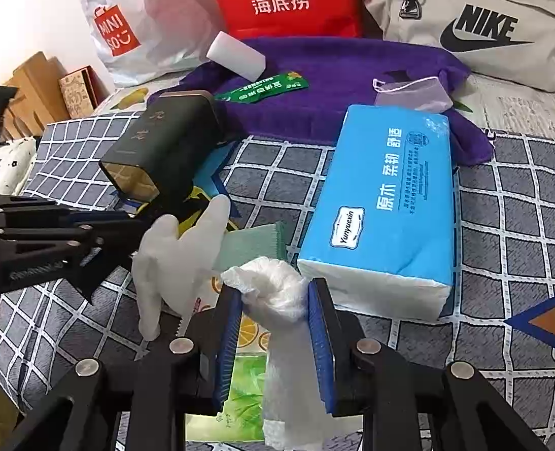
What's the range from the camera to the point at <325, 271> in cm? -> About 17.1 centimetres.
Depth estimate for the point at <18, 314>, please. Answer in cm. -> The camera is 25.2 centimetres from the point at <18, 314>.
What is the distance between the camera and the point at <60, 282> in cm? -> Roughly 25.8 centimetres from the viewpoint.
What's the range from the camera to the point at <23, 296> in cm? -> 26.7 centimetres from the camera.
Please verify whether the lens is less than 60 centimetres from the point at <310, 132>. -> yep
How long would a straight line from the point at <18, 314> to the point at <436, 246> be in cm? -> Approximately 40.1 centimetres.
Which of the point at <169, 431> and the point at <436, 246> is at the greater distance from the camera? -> The point at <436, 246>, it's more distant.
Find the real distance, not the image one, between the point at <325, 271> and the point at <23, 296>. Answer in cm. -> approx 33.9 centimetres
